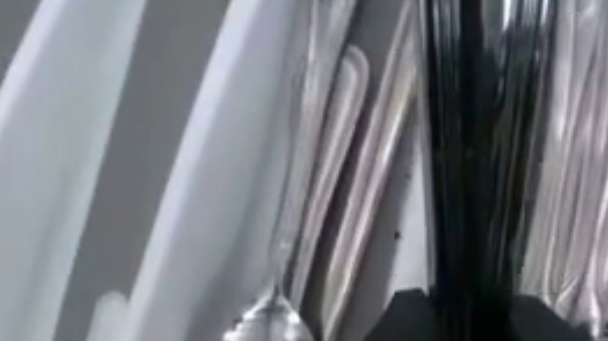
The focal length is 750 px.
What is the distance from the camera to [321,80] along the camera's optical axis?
0.211 m

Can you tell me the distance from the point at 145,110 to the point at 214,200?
0.052 m

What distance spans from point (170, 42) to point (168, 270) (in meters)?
0.083

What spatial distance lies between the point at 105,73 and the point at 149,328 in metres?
0.091

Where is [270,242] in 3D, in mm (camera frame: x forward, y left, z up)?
(203, 8, -19)

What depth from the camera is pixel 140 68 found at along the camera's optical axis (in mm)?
237

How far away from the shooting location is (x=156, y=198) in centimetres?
22.2

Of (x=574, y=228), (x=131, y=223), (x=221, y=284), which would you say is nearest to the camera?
(x=574, y=228)

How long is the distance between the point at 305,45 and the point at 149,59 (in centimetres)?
5.2

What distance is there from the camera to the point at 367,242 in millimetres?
191

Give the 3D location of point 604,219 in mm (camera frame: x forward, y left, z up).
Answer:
(172, -71, -11)

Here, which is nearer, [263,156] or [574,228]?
[574,228]

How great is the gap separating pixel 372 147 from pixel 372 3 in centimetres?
4.4

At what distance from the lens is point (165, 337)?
0.598 feet

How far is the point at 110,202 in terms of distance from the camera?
22.7 centimetres

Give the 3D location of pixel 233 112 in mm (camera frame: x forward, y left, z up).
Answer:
(199, 18, 15)

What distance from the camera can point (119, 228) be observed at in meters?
0.224

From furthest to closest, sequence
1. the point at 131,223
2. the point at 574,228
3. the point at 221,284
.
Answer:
the point at 131,223 → the point at 221,284 → the point at 574,228

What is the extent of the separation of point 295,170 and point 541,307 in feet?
0.369

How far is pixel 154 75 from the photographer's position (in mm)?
235

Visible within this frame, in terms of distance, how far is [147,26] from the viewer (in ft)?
0.790

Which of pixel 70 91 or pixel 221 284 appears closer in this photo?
pixel 221 284
